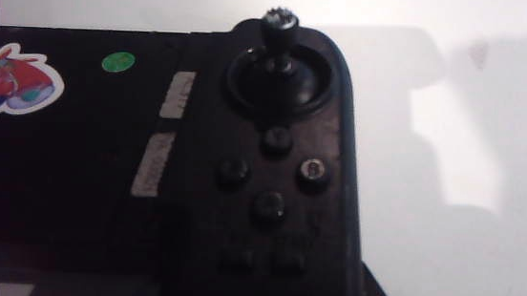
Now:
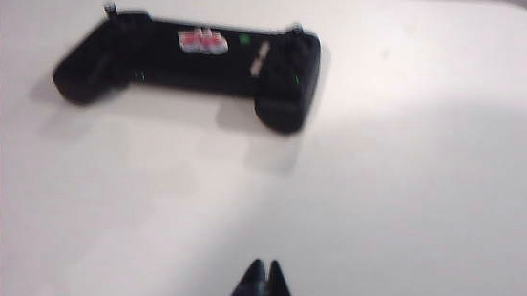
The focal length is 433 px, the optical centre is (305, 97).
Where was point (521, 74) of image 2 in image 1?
out of view
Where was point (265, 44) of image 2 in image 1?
[181, 73]
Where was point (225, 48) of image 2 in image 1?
[54, 102]
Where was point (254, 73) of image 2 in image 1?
[152, 198]
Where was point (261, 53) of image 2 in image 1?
[169, 112]
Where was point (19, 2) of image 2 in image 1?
out of view
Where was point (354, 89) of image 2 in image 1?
[438, 167]
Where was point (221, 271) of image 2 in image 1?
out of view
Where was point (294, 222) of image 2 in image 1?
out of view
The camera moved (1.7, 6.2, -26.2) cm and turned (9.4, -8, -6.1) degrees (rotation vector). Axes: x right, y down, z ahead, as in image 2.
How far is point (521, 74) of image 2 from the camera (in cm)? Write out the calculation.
Match in image 1: out of view, so can't triangulate
Estimated depth ≈ 40.8 cm
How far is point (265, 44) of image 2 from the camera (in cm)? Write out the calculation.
Match in image 1: (181, 73)
Lens distortion: small
Without the rotation = (181, 73) rotated by (-9.4, 8, 6.1) degrees = (244, 134)
Shift in y = 134 - 44 = 90 px
Pixels from centre = 134 - 97 = 37 px
Depth = (focal length × move down - pixels from centre × move ahead) / shift = (433 × 6.2 - 37 × (-26.2)) / 90 = (2684.6 - (-969.4)) / 90 = 3654 / 90 = 40.6 cm
